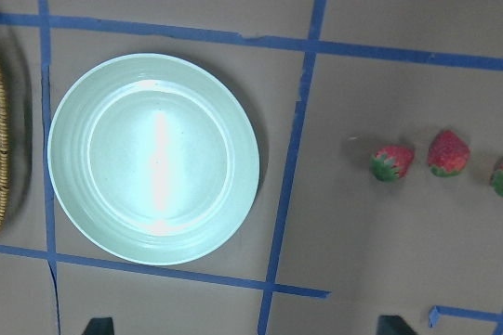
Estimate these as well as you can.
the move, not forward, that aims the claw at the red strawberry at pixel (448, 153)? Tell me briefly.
About 18 centimetres right and 5 centimetres up.
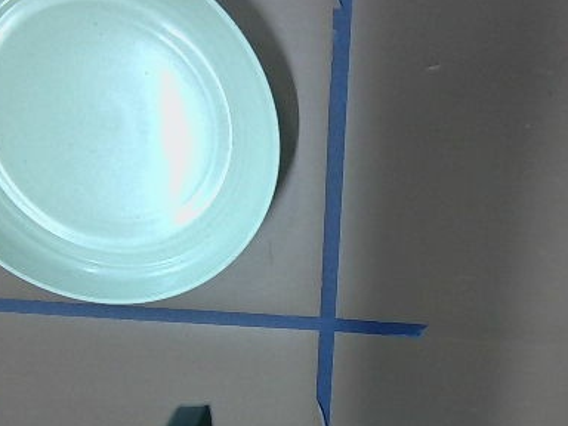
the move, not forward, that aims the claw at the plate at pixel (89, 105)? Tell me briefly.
About 17 centimetres left and 7 centimetres up.
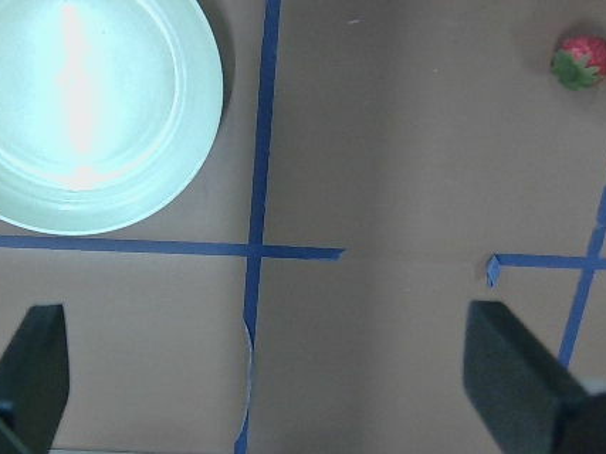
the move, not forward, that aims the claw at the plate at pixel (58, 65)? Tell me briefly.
About 12 centimetres left and 4 centimetres up.
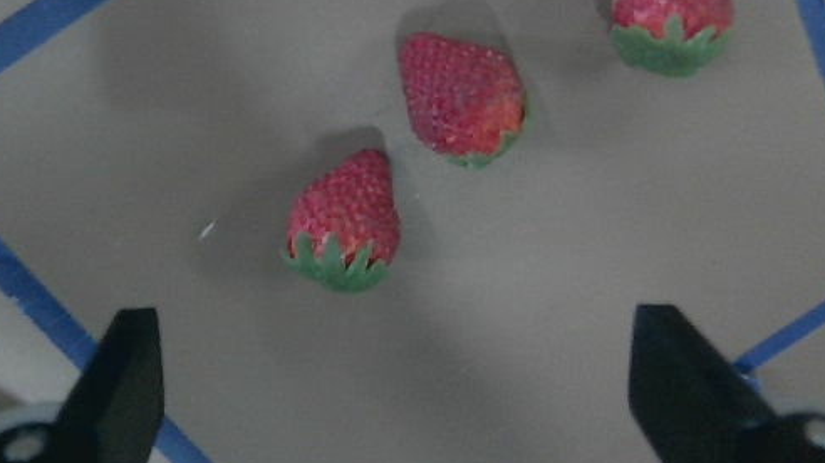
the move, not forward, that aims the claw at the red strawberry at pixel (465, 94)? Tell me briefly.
About 2 centimetres right and 4 centimetres up.
